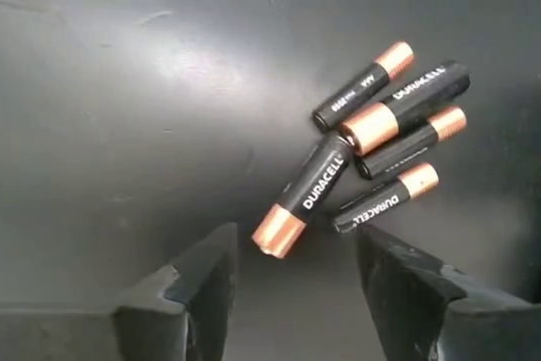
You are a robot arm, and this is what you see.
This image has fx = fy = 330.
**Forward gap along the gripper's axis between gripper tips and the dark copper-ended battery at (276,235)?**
0.015 meters

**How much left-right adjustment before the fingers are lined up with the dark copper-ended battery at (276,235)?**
0.005 meters left

